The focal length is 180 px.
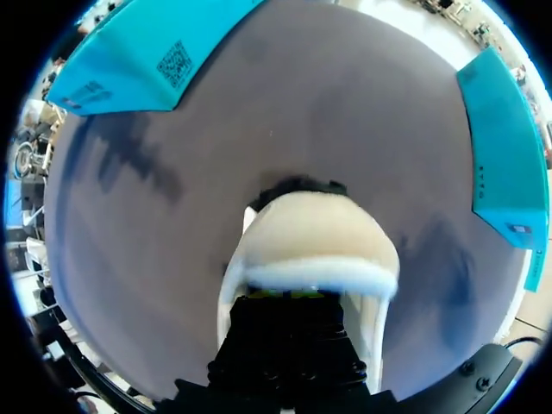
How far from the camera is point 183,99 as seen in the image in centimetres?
15.1

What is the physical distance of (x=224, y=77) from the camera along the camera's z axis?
152 mm

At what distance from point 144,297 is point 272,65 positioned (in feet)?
1.023

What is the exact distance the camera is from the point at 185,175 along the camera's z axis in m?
0.152

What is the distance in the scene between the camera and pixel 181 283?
0.501 ft

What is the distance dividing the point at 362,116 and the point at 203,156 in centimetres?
16.1

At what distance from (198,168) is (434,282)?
29.6cm

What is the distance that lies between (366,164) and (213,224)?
0.495 ft

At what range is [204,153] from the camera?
0.152 meters

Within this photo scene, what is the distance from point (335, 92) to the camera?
15.5 centimetres

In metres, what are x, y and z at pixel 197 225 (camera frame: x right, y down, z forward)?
(-0.083, 0.012, 0.153)

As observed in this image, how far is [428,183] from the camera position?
0.158m

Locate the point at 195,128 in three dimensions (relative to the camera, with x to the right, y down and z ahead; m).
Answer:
(-0.093, -0.085, 0.152)

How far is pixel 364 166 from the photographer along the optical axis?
15.6cm

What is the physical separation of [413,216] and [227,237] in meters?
0.186

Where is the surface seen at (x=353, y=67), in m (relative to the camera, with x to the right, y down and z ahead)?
(0.077, -0.172, 0.155)

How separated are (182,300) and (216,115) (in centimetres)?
19.5

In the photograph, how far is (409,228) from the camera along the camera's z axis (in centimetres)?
15.8
